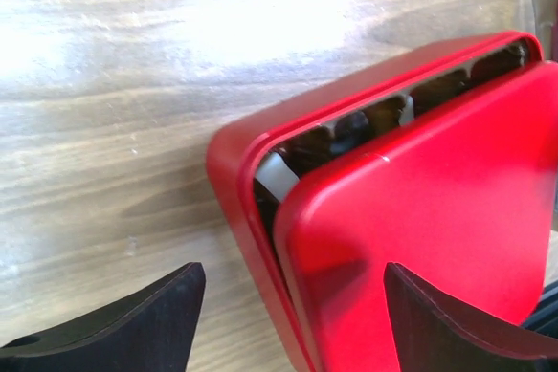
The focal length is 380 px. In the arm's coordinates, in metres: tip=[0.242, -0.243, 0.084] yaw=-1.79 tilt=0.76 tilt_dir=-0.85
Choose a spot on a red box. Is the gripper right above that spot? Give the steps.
Red box: at (445, 196)
Going straight down, the gripper lands at: (292, 272)
Error right in the picture ≈ 0.077 m
Error up in the picture ≈ 0.024 m
Picture right, in the arm's axes = (cos(yaw), sin(yaw)) = (cos(-1.79), sin(-1.79)) = (-0.217, -0.976)
Picture up, in the arm's axes = (-sin(yaw), cos(yaw)) = (0.976, -0.217)
Move = error right × picture right + error up × picture up = 0.077 × (-0.217, -0.976) + 0.024 × (0.976, -0.217) = (0.007, -0.080) m
Goal = tip + move = (0.242, -0.243) + (0.007, -0.080) = (0.249, -0.323) m
Distance to move = √(0.007² + (-0.080)²) = 0.080 m
Lined up (within 0.02 m)? 0.080 ≥ 0.02, so no
